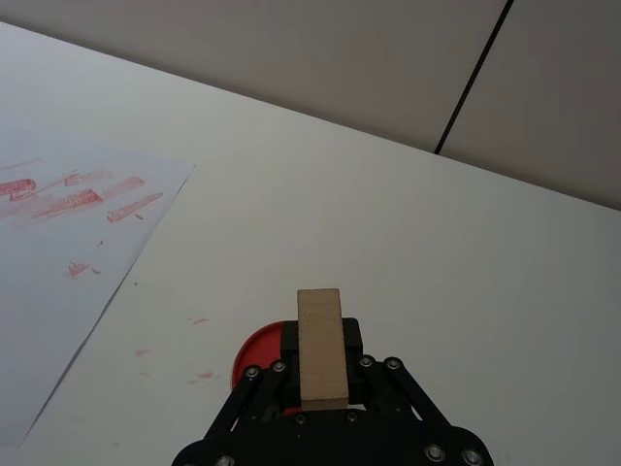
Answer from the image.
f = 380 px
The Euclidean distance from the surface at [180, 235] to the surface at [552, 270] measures twelve inches.
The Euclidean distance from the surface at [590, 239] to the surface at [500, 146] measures five inches.
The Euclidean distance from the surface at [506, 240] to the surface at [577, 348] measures four inches.
